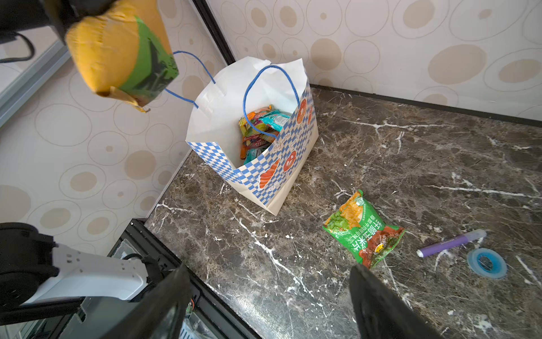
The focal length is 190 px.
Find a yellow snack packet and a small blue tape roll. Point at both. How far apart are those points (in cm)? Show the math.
Yellow snack packet: at (117, 43), depth ≈ 16.8 cm
Small blue tape roll: at (486, 263), depth ≈ 37.0 cm
Gap across the image ≈ 62.4 cm
Depth gap = 37.0 - 16.8 = 20.2 cm
Total distance = sqrt(gap across the image^2 + depth gap^2) = sqrt(62.4^2 + 20.2^2) = 65.6 cm
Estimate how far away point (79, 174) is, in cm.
55.2
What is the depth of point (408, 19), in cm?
44.5
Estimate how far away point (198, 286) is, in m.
0.539
